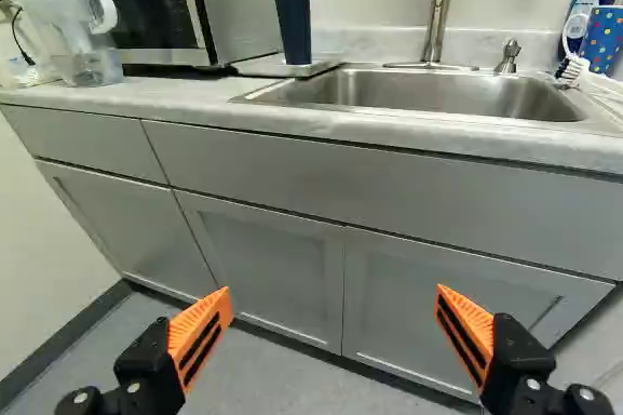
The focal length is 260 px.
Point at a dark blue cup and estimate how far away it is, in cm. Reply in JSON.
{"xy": [294, 27], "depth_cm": 64.5}
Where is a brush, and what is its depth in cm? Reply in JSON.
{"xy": [574, 68], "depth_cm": 48.4}
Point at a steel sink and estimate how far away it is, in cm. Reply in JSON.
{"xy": [462, 94], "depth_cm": 69.7}
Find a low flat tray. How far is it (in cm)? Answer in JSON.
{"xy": [259, 66], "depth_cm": 67.7}
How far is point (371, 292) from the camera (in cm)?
62.7
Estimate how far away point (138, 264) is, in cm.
103.3
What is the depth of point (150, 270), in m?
1.033
